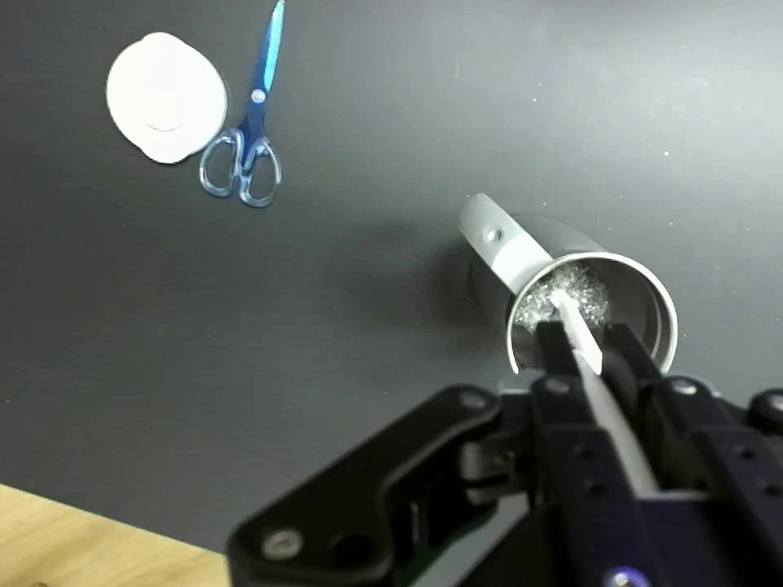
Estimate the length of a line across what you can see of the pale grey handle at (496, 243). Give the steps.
Physical size ≈ 2.6 cm
Opposite edges: (481, 259), (517, 223)
Size in the image = sqrt((517 - 481)^2 + (259 - 223)^2) = 51 px
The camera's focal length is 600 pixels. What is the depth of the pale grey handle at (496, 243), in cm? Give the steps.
Depth = focal length * physical size / size in the image = 600 * 2.6 / 51 = 30.6 cm
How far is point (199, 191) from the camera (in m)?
0.493
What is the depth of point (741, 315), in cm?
54.3
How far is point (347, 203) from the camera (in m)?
0.503
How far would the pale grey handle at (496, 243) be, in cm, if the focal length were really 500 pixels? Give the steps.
Depth = focal length * physical size / size in the image = 500 * 2.6 / 51 = 25.5 cm
